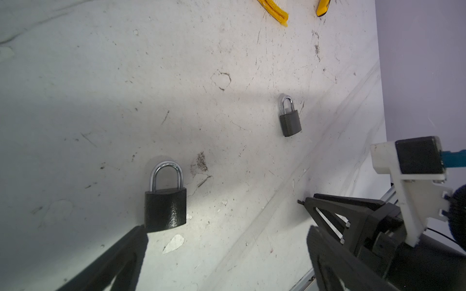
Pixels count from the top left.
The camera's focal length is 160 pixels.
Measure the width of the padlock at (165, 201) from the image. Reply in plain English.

Somewhere near 3.1 centimeters.

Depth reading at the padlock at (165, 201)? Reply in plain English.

Looks like 12.9 centimeters.

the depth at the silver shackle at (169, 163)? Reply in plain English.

It's about 13.8 centimeters away.

